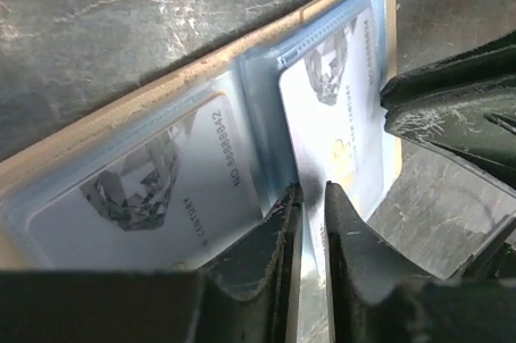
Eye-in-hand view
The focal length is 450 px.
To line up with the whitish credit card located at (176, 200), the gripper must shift left.
